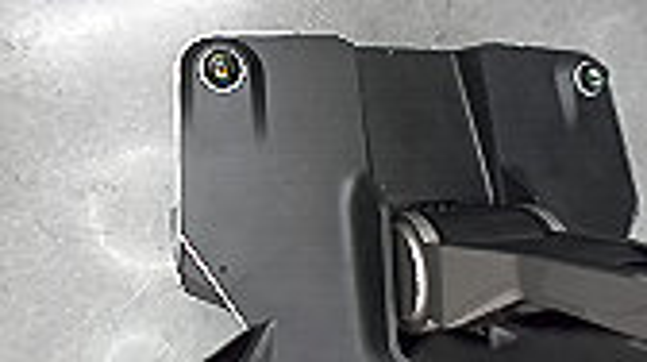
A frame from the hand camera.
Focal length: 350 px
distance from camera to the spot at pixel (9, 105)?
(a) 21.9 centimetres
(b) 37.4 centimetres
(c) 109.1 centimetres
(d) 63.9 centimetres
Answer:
d
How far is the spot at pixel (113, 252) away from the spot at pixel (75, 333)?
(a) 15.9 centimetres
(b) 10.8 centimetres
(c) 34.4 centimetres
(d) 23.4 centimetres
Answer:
a
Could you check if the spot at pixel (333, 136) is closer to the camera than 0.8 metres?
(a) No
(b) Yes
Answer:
b
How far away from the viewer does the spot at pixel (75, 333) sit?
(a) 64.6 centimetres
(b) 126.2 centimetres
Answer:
a
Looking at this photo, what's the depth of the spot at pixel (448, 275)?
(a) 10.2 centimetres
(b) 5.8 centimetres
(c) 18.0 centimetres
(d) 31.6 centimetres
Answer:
d
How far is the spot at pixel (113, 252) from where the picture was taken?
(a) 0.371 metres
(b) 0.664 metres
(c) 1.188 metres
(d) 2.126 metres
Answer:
b
